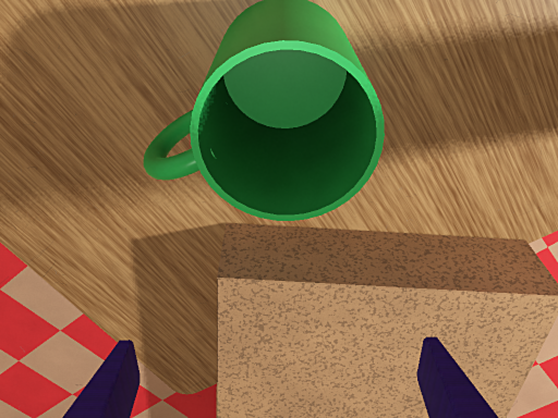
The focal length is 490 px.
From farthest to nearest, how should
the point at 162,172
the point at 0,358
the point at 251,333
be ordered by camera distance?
the point at 0,358, the point at 251,333, the point at 162,172

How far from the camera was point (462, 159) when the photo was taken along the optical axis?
29.9 centimetres

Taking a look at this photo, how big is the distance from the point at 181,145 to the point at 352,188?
0.444 feet

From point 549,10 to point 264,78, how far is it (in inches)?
6.05

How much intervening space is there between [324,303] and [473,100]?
14.5cm

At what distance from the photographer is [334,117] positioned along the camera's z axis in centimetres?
26.4

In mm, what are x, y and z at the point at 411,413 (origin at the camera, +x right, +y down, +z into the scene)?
(92, 142, 338)

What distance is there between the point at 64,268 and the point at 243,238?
0.136 metres

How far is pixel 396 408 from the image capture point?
0.335 m

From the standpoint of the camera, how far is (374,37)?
10.29 inches

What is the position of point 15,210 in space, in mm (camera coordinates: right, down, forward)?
(-173, 1, 319)

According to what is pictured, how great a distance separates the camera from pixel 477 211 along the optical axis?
31.9cm

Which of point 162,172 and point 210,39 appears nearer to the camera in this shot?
point 162,172

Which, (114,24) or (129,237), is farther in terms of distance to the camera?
(129,237)

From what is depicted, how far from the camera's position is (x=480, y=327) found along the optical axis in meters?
0.294

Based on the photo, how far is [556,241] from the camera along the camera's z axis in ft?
1.093

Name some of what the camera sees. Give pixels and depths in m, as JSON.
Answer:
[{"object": "box", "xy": [371, 319], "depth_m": 0.291}, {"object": "mug", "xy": [279, 117], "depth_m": 0.281}]

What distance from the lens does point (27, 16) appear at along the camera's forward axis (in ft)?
0.840
